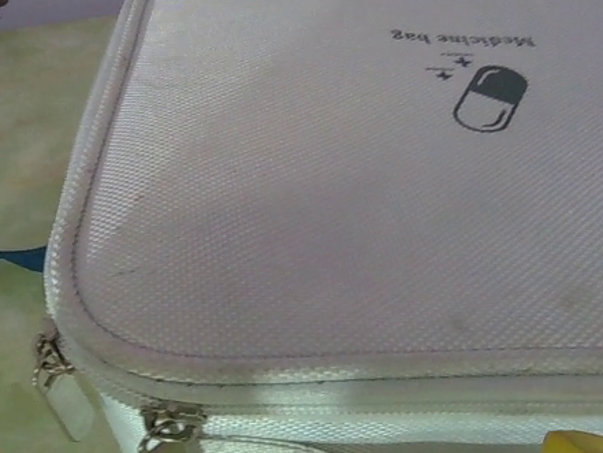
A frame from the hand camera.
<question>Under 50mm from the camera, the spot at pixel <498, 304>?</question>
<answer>no</answer>
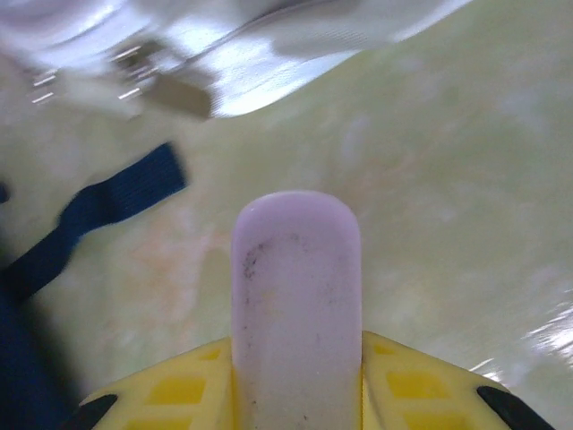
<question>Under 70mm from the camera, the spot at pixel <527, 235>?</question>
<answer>no</answer>
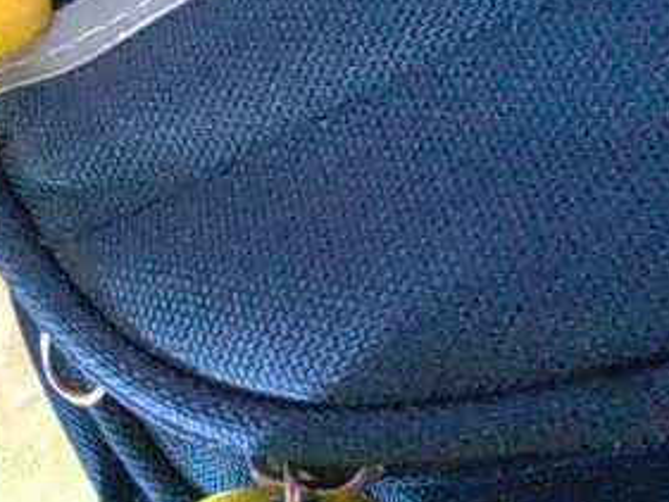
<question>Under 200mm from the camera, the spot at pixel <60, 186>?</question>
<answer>yes</answer>
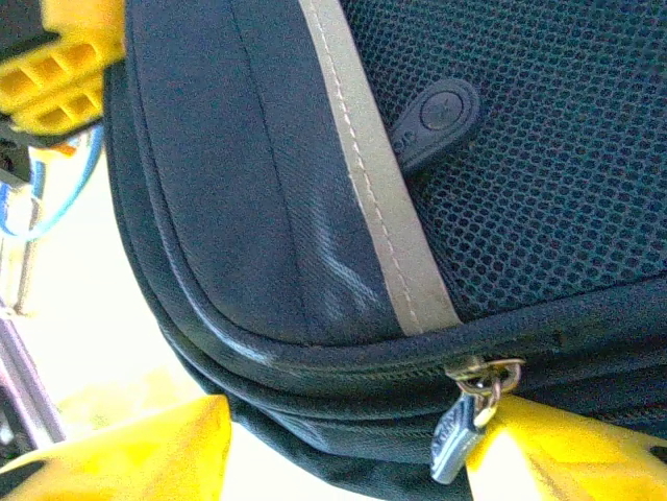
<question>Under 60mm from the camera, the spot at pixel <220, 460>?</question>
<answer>no</answer>
